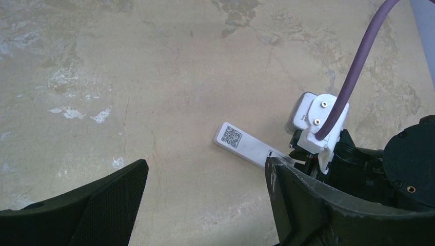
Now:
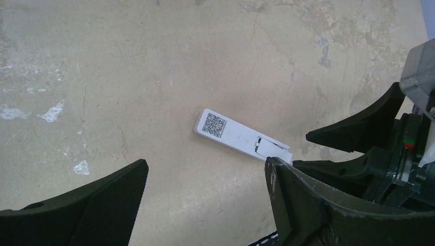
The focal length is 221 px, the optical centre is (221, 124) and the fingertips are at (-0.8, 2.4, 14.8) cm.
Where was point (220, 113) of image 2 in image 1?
[237, 127]
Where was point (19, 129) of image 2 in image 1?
[75, 127]
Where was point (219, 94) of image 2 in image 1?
[237, 111]
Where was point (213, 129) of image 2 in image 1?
[230, 140]
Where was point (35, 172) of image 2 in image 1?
[83, 163]
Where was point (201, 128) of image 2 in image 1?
[220, 138]
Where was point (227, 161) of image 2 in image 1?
[240, 171]
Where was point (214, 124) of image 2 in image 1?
[231, 136]
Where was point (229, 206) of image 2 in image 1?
[240, 211]
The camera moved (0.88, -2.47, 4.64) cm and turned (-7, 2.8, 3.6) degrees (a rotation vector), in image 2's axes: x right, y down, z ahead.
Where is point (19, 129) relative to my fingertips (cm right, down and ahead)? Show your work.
In image 1: (75, 127)
Lens distortion: small
Without the rotation = (75, 127) rotated by (7, -2.8, -3.6) degrees = (58, 109)
Disparity in x = 58 - 19 = 39 px
Pixels from centre = 58 - 221 = -163 px
Depth = (focal length * move right - pixels from centre * move ahead) / disparity = (221 * 0.88 - (-163) * 4.64) / 39 = (194.48 - (-756.32)) / 39 = 950.8 / 39 = 24.4 cm
Right of the camera: about -22.6 cm
Down from the camera: about 0.6 cm
From the fingertips = (right, down, depth) - fingertips = (-22.6, 0.6, 24.4) - (-0.8, 2.4, 14.8) = (-21.8, -1.8, 9.6) cm
Would closing now pinch that exact spot? no
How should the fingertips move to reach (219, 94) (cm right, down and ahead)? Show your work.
In image 1: (237, 111)
Lens distortion: small
Without the rotation = (237, 111) rotated by (7, -2.8, -3.6) degrees = (225, 83)
Disparity in y = 83 - 94 = -11 px
Pixels from centre = 83 - 124 = -41 px
Depth = (focal length * move down - pixels from centre * move ahead) / disparity = (221 * (-2.47) - (-41) * 4.64) / (-11) = (-545.87 - (-190.24)) / (-11) = -355.63 / (-11) = 32.3 cm
Right of the camera = (x - centre x) * depth / focal length = (219 - 221) * 32.3 / 221 = -0.3 cm
Down from the camera = (y - centre y) * depth / focal length = (94 - 124) * 32.3 / 221 = -4.4 cm
From the fingertips = (right, down, depth) - fingertips = (-0.3, -4.4, 32.3) - (-0.8, 2.4, 14.8) = (0.5, -6.8, 17.5) cm
Would closing now pinch that exact spot? no
